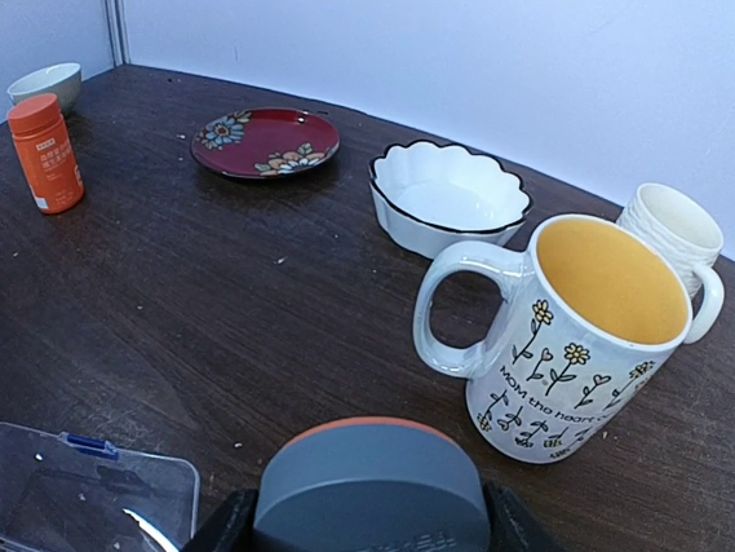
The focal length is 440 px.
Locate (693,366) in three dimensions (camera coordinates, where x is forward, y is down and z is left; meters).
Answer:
(0.293, 0.076, -0.274)

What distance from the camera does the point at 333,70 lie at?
0.557 meters

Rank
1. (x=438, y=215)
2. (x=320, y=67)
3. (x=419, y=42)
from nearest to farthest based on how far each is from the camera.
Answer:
(x=438, y=215)
(x=419, y=42)
(x=320, y=67)

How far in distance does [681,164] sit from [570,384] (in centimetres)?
41.6

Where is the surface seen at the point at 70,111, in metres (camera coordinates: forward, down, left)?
(0.514, -0.244, 0.440)

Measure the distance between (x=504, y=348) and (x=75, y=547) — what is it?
0.811 feet

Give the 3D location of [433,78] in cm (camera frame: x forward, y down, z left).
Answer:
(50.5, -24.6, -8.2)

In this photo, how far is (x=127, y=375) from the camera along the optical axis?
0.246m

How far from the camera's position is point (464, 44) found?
462mm

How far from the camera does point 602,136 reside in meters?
0.449

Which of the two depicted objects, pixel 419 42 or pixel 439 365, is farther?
pixel 419 42

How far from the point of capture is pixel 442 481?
0.073 m

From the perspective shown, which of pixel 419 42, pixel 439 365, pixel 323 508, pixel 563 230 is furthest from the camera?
pixel 419 42

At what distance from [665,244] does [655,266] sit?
0.117 metres

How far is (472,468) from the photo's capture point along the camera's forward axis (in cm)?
8.4

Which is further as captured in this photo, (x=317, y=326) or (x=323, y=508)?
(x=317, y=326)

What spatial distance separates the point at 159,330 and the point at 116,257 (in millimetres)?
93

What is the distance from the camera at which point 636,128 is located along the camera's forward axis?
423 millimetres

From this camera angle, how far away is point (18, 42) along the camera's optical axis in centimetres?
49.8

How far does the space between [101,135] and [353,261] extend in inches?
15.33

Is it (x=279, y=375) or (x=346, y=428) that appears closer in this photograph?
(x=346, y=428)

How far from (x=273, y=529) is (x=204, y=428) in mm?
177

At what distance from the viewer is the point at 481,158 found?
1.301 feet
